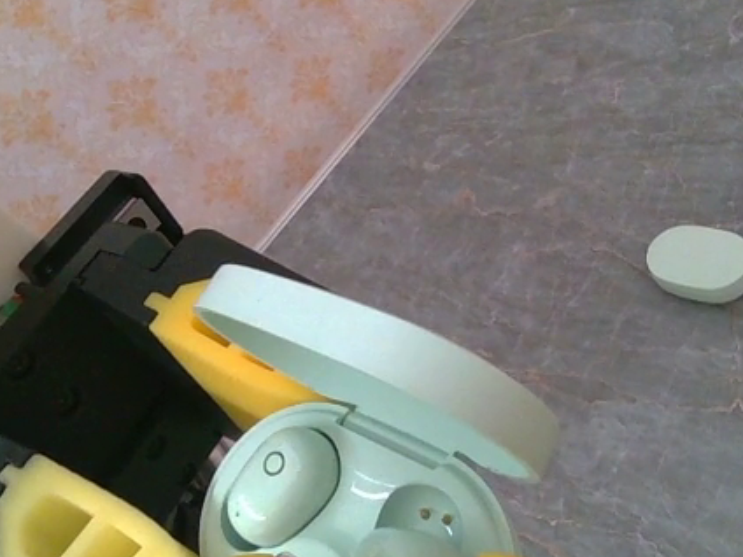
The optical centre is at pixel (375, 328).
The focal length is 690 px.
Prompt: In the camera's frame, with x forward, y right, z up, what is the (x, y, z) position of the lid in centimetres?
Response: (8.4, 0.1, -0.5)

Prompt: Report x, y, z in centimetres for the seated earbud, relative to the camera, with axes x forward, y right, z up.
Response: (11.2, -1.6, -2.5)

